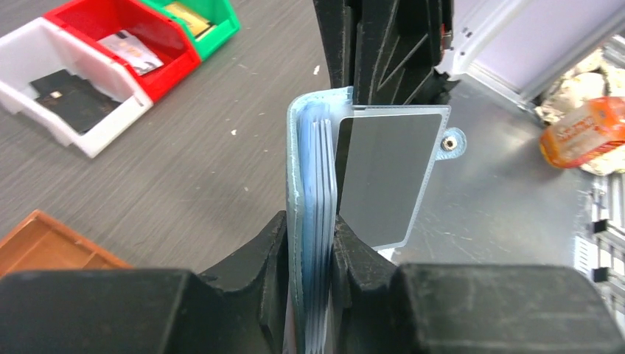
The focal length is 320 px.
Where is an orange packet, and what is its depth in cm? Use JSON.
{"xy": [587, 134], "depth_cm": 62.8}
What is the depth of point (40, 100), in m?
0.465
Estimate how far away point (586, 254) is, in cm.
62.0
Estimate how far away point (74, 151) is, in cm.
45.4
